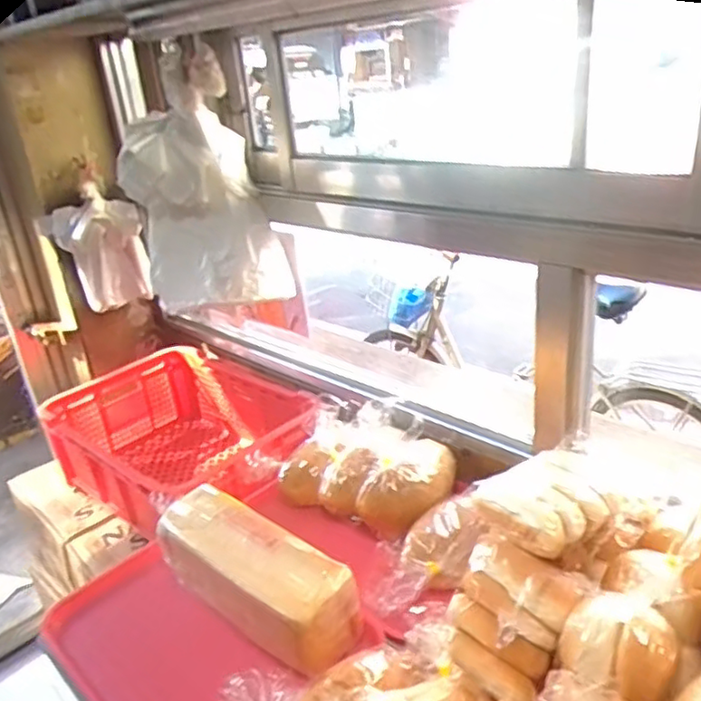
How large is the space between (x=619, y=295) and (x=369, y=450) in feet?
4.164

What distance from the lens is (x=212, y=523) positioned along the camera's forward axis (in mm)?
894

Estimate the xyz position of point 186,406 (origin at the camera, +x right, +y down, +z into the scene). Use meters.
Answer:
(-0.397, 0.135, 1.572)

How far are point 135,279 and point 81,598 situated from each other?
2.658 feet

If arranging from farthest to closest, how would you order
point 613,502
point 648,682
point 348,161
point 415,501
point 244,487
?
1. point 348,161
2. point 244,487
3. point 415,501
4. point 613,502
5. point 648,682

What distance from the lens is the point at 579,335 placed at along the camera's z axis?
0.857 meters

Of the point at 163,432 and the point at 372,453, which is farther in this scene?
the point at 163,432

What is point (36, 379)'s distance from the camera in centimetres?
169.0

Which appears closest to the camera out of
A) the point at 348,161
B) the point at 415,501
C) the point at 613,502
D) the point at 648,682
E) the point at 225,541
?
the point at 648,682

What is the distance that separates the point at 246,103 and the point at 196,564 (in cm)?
82.9

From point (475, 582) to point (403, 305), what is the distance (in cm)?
175.4

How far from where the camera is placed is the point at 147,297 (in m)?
1.568

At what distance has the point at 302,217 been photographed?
1232 millimetres

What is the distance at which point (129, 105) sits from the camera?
1482mm

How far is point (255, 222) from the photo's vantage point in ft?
3.917

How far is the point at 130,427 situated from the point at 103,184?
0.556 m

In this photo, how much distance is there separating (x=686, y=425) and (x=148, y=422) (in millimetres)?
1618

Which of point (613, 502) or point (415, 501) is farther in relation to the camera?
point (415, 501)

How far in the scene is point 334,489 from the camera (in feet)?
3.363

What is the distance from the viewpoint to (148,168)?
1.133 m

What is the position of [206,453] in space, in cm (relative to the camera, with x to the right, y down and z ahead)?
(-31.8, 22.8, 144.3)

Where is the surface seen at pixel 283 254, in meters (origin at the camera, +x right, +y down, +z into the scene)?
(-0.124, -0.178, 1.212)

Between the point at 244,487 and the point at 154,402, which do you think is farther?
the point at 154,402
